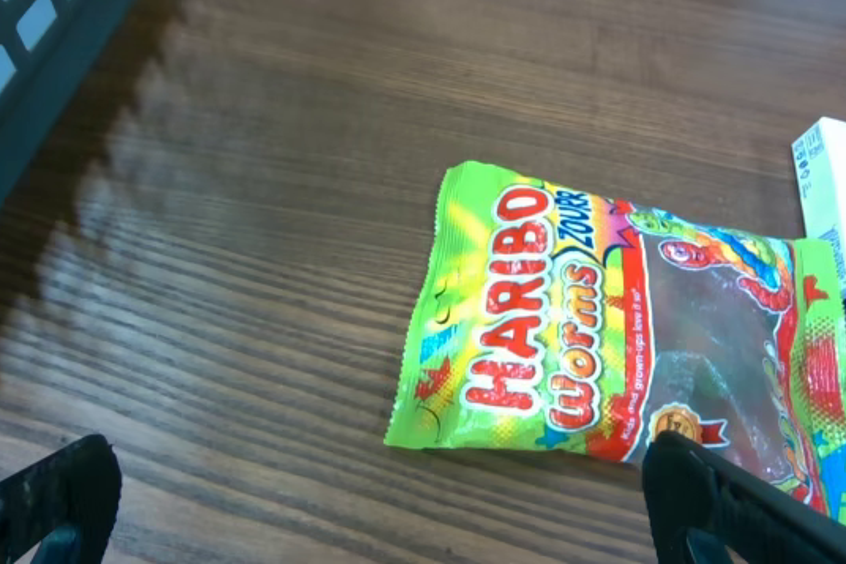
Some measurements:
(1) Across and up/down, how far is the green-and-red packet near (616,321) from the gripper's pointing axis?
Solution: right: 0.084 m, then down: 0.022 m
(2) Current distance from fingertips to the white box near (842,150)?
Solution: 0.302 m
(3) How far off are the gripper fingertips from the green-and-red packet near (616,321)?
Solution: 0.124 m
